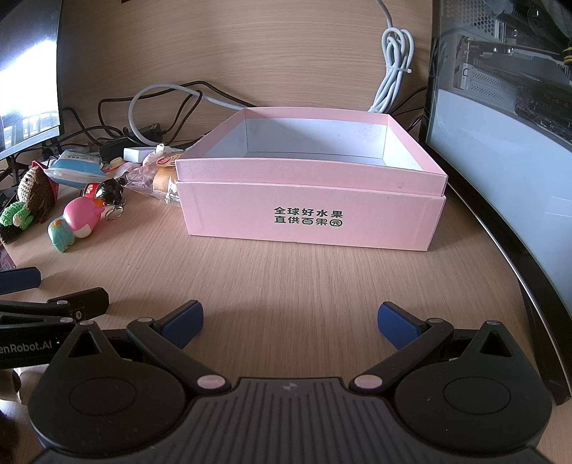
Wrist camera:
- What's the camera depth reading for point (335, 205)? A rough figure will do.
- 172 mm
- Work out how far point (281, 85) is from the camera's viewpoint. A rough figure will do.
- 374 mm
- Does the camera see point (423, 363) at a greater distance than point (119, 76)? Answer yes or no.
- no
